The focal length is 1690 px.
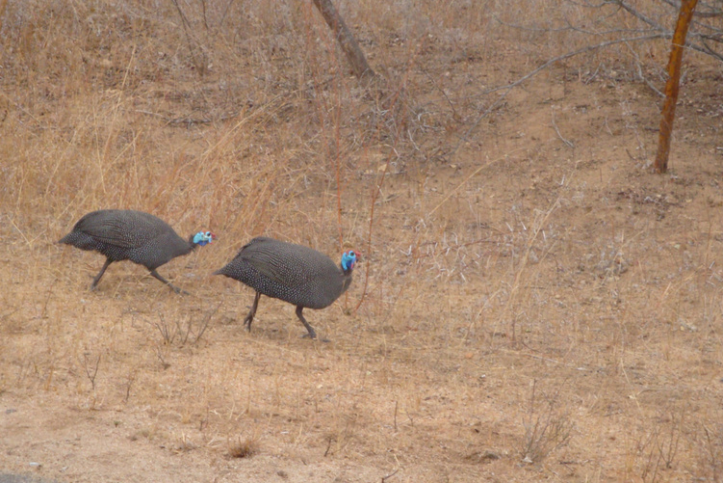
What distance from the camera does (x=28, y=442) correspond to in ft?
21.6

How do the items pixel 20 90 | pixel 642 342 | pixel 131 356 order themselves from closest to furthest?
pixel 131 356 → pixel 642 342 → pixel 20 90

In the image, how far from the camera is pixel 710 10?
1518cm

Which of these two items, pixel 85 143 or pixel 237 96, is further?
pixel 237 96

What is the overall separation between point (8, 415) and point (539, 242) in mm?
7065

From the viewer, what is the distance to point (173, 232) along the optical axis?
10.6m

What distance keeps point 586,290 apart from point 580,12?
722cm

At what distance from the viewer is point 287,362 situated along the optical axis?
897 centimetres

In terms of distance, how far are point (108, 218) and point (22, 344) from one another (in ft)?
5.86

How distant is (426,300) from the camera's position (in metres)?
11.5

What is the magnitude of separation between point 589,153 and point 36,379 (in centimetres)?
850

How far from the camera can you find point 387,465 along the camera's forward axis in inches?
263

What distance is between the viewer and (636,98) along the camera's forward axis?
53.3ft

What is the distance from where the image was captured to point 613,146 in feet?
50.3

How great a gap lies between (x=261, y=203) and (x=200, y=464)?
5900mm

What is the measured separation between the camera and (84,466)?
247 inches

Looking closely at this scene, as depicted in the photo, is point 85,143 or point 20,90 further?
point 20,90

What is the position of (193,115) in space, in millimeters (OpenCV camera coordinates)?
(-1756, -1322, 17806)

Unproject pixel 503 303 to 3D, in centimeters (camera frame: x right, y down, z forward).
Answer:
(94, 41, 1127)

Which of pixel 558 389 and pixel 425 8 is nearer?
pixel 558 389

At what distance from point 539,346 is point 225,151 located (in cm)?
352

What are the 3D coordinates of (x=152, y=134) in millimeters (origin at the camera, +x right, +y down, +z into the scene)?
(-1978, -1012, 16088)

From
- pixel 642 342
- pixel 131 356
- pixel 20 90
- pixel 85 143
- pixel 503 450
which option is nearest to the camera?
pixel 503 450
